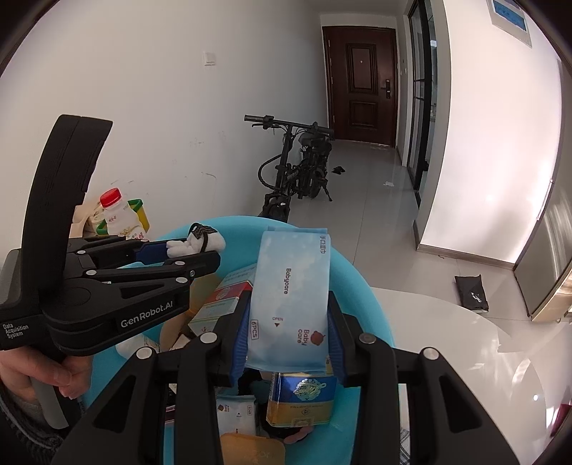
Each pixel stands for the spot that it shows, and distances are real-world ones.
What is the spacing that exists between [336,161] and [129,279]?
2.984m

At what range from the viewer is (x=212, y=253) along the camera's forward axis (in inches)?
6.80

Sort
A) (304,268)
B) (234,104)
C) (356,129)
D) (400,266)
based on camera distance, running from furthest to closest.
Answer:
(356,129)
(400,266)
(234,104)
(304,268)

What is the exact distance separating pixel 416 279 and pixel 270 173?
1386mm

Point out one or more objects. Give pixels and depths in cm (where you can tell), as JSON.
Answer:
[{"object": "white table", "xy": [447, 343], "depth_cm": 22.7}, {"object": "pale blue Babycare wipes pack", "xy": [291, 290], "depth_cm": 10.7}, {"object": "basin", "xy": [365, 322]}]

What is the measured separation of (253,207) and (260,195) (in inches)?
4.80

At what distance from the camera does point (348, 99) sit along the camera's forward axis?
120.53 inches

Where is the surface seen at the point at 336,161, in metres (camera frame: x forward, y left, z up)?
(2.799, -0.695, 1.070)

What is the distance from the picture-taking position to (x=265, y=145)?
164.5 cm

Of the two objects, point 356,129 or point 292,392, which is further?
point 356,129

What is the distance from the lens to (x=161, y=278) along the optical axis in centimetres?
11.5

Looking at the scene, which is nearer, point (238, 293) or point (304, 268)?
point (304, 268)

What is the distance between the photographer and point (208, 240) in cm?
17.4

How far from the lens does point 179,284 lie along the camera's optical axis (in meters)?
0.109

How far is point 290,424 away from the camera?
133 millimetres

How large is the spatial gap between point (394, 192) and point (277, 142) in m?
1.274

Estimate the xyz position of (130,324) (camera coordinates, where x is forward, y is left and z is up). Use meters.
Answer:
(0.077, 0.070, -0.039)

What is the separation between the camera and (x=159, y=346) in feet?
0.674
